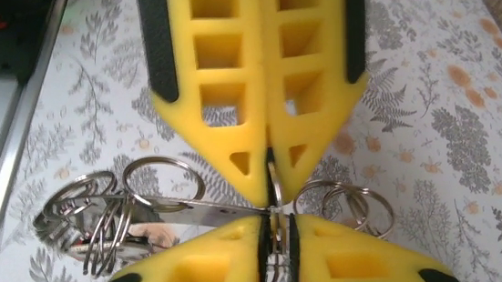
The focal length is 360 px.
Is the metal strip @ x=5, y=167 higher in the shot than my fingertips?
Yes
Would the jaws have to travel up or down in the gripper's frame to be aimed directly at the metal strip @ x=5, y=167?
Down
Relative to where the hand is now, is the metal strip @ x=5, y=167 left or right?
Left
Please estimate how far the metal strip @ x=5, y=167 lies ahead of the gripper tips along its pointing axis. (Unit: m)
Around 0.181 metres
